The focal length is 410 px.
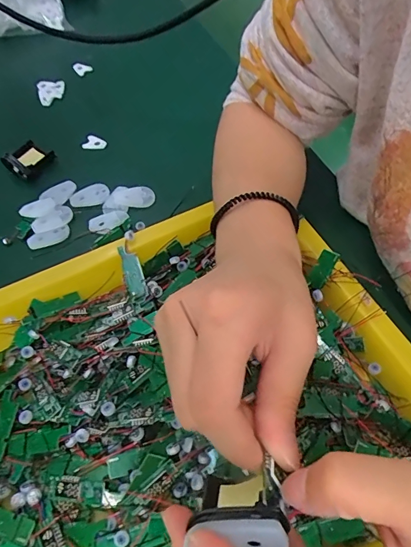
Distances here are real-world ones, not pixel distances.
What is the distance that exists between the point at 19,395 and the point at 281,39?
0.284 metres

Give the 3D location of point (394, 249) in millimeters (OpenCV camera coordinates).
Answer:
(122, -15, 262)

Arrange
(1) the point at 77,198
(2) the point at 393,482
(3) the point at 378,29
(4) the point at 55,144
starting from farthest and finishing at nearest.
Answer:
(4) the point at 55,144 → (1) the point at 77,198 → (3) the point at 378,29 → (2) the point at 393,482

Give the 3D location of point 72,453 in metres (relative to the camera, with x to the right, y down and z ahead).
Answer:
(-0.079, 0.107, 0.245)

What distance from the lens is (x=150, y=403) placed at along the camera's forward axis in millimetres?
247

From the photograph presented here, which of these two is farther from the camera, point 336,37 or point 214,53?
point 214,53

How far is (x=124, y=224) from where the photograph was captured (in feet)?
1.151

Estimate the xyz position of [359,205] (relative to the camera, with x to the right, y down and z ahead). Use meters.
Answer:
(0.125, -0.055, 0.329)

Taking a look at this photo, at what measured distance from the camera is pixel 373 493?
0.125 m

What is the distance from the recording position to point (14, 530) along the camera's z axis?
0.230 m

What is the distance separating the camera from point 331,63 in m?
0.244

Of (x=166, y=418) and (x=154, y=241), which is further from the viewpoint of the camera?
(x=154, y=241)

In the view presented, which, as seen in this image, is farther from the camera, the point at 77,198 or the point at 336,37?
the point at 77,198

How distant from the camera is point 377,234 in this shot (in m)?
0.275

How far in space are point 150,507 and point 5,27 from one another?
0.599m

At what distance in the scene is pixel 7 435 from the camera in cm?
25.7

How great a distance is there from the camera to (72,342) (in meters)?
0.282

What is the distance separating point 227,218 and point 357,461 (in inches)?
6.08

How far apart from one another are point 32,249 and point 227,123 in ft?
0.644

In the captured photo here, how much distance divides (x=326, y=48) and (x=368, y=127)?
0.059m

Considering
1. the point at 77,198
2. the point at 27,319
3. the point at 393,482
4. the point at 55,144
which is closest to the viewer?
the point at 393,482

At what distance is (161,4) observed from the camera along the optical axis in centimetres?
90.3

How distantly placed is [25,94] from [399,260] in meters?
0.656
